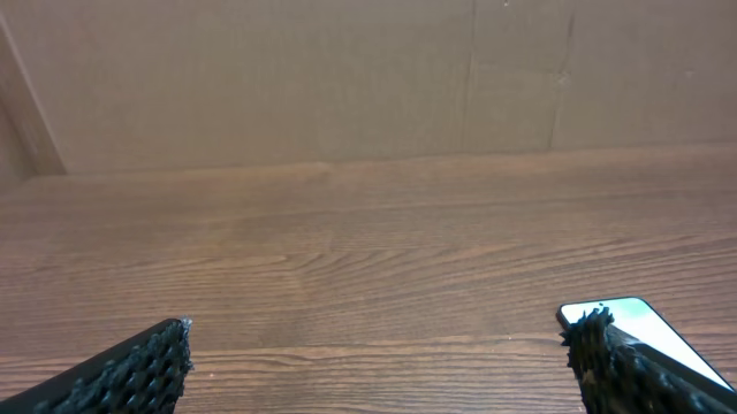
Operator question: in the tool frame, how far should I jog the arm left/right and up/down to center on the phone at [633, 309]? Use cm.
Right by 21.6 centimeters, then down by 13.5 centimeters

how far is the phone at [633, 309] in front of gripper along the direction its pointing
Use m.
0.165 meters

